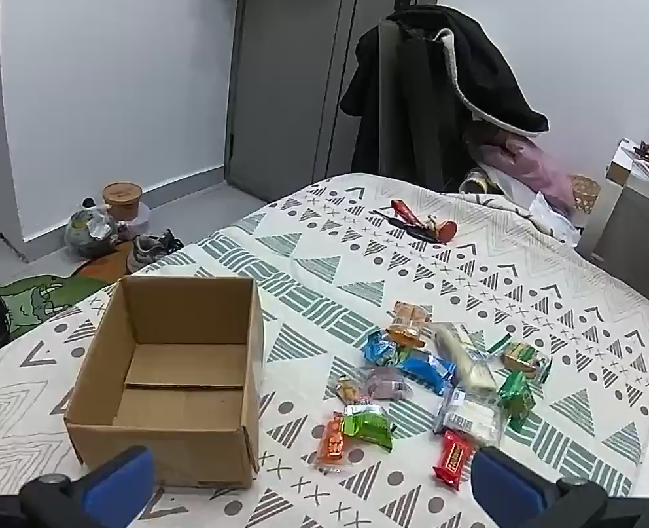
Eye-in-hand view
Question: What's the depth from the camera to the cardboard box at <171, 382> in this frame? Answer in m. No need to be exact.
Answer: 0.49 m.

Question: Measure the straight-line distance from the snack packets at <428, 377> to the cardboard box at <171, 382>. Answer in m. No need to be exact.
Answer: 0.29 m.

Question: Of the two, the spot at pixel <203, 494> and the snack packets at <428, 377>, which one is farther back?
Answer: The snack packets at <428, 377>.

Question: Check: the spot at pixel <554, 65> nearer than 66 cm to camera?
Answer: Nope.

